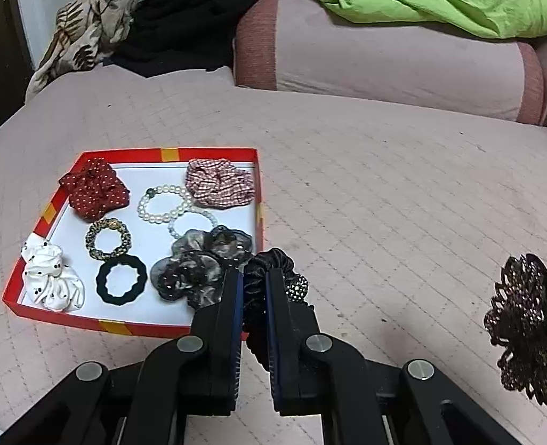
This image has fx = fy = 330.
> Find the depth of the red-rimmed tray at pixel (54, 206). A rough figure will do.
about 354 mm
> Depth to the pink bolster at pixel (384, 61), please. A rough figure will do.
about 621 mm
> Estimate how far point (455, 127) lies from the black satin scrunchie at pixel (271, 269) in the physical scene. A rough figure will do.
about 623 mm
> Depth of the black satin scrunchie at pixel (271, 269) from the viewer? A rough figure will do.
about 123 mm
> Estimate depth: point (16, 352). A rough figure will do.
about 236 mm
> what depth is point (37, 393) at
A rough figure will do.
about 215 mm
